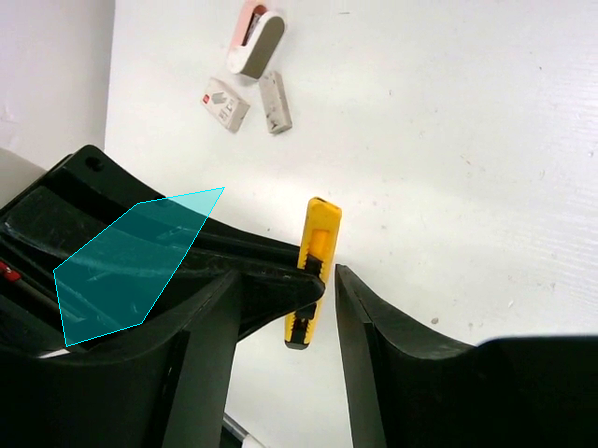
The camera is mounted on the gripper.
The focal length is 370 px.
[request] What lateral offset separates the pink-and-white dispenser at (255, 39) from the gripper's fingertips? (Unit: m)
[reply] 0.033 left
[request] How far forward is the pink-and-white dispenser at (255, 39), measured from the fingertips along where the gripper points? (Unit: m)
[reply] 0.254
